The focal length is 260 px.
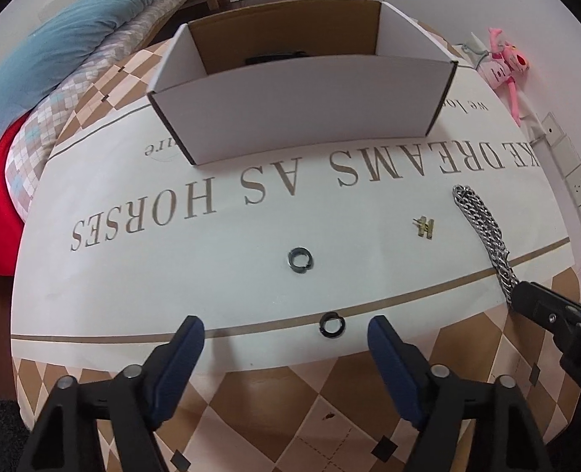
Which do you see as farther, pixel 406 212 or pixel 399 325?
pixel 406 212

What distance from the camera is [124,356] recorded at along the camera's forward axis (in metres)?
0.128

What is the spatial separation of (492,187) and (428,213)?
71mm

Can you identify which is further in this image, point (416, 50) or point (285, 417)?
point (416, 50)

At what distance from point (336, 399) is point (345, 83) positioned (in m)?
0.169

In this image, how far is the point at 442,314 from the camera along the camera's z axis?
12.3 cm

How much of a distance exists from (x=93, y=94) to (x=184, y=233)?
338 mm

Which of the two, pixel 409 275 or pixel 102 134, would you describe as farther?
pixel 102 134

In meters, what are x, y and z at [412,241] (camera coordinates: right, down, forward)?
(0.072, 0.003, 0.141)

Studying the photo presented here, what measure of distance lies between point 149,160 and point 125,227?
0.060 metres

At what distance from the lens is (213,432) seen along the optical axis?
4.27 inches

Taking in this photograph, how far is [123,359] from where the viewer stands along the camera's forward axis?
0.417 feet

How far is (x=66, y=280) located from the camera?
0.498ft

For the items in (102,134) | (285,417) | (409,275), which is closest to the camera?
(285,417)

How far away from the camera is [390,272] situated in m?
0.135

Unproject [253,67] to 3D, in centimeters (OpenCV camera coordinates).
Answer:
(-1.8, -8.4, 10.8)

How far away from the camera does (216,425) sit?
4.35 inches

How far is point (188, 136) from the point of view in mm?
146

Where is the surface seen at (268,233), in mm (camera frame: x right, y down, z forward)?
(-13, -1, 150)

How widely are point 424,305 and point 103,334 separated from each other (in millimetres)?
206

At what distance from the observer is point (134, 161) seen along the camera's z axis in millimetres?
187

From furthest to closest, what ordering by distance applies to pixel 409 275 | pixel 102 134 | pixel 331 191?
pixel 102 134
pixel 331 191
pixel 409 275

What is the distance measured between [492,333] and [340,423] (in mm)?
106
